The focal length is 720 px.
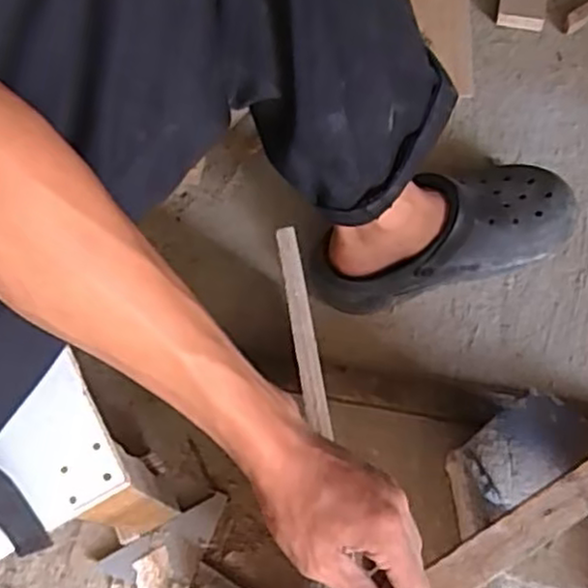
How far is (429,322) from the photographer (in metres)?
0.73

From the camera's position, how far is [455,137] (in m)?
0.83

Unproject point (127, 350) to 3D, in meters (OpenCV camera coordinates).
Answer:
(-0.084, 0.029, 0.375)

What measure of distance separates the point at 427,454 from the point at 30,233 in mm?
460

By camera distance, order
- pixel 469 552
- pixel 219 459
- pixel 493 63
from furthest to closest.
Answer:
pixel 493 63 > pixel 219 459 > pixel 469 552

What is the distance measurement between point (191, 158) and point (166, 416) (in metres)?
0.35

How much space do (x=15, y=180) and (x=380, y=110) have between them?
30.9 cm

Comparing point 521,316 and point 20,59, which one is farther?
point 521,316

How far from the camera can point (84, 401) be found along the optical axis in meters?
0.50

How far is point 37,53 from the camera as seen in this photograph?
0.36m

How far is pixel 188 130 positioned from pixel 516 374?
0.44 m

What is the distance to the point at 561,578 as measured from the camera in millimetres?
505

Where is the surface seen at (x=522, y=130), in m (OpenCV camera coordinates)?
(0.269, -0.192, 0.819)

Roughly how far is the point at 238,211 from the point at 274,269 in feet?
0.28

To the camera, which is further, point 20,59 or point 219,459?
point 219,459

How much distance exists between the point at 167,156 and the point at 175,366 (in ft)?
0.40

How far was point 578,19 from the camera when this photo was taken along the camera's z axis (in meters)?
0.87

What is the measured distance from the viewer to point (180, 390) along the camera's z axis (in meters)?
0.39

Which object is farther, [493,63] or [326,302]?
[493,63]

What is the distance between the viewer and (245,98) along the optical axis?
489 mm

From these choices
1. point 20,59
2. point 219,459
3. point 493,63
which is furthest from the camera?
point 493,63

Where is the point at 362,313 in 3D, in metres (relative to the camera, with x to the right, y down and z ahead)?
(0.072, 0.020, 0.728)

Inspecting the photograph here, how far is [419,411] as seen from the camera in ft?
2.22
